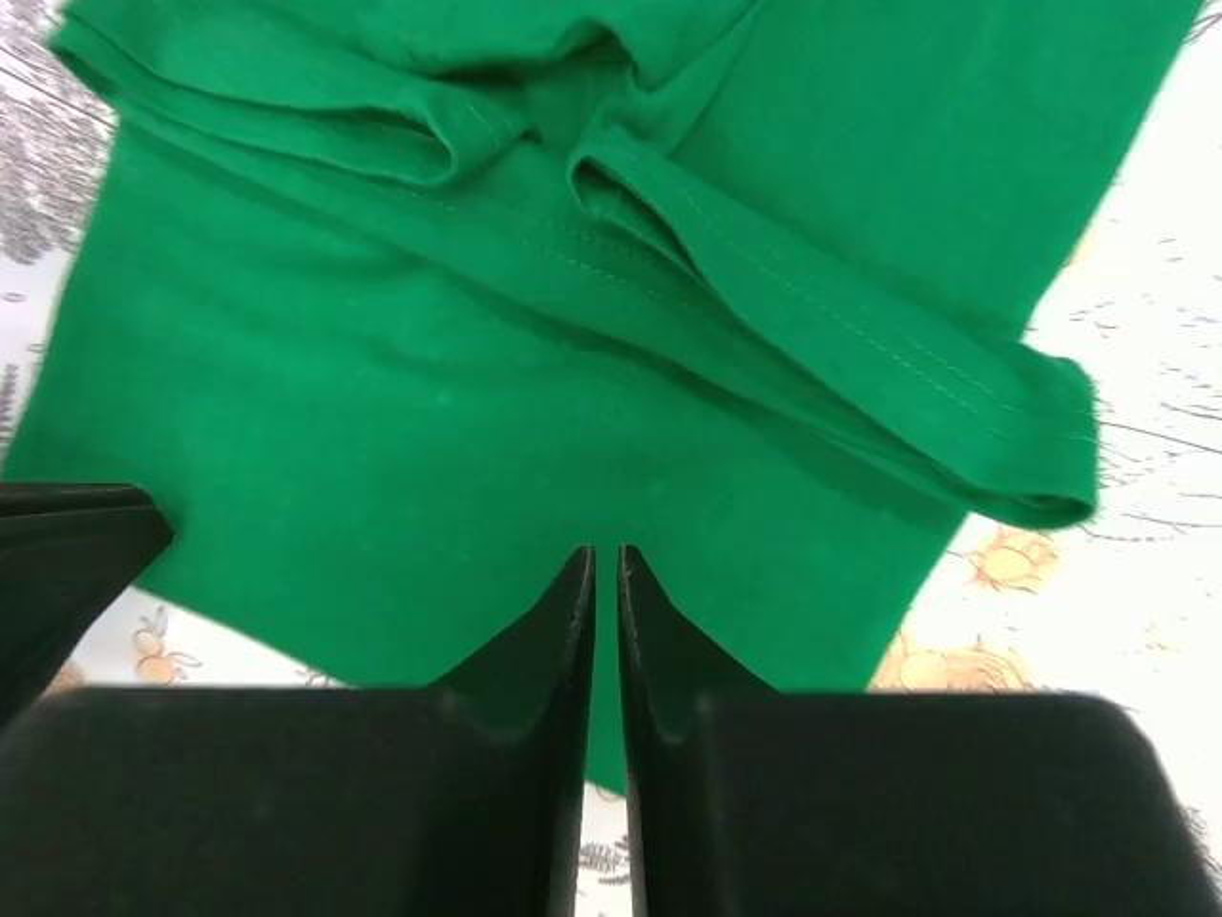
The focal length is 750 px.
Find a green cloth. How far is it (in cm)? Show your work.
Location: (461, 291)
Edges: (52, 344), (1022, 344)
Size in the image = 1022 - 52 = 970 px
True size ≈ 24.5 cm
Distance = focal length × true size / size in the image = 750 × 24.5 / 970 = 18.9 cm
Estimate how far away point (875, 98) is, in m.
0.171
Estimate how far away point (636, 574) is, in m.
0.127
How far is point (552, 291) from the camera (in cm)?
17.5
